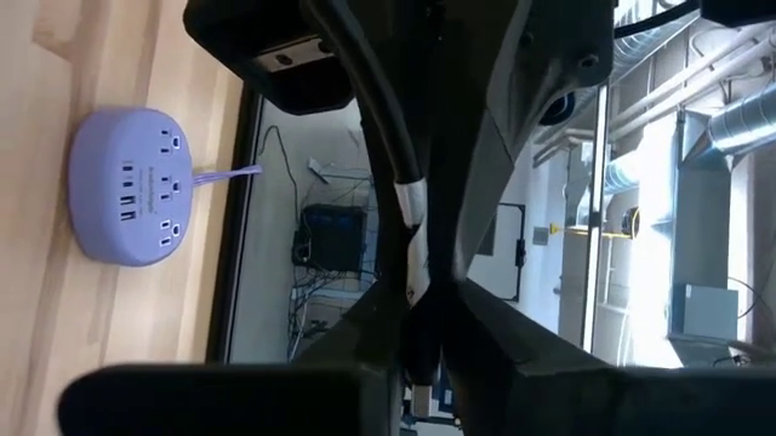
1. If this photo were mirrored horizontally, would the round purple power hub seen at (127, 182) appear to the right or left of the white label seen at (415, 259)?
right
2. Discarding the one that sits lower in the picture, which of the white label seen at (415, 259) or the round purple power hub seen at (127, 182) is kept?
the round purple power hub
3. Sliding the white label seen at (415, 259) toward the round purple power hub seen at (127, 182)? Push it left or right, as the camera sees it?
left
4. Would the camera flash's light be weaker by the time it reached the white label seen at (415, 259) than at the round purple power hub seen at (127, 182)?
no
5. When painting this scene from back to front, would the round purple power hub seen at (127, 182) be painted before the white label seen at (415, 259)?
yes
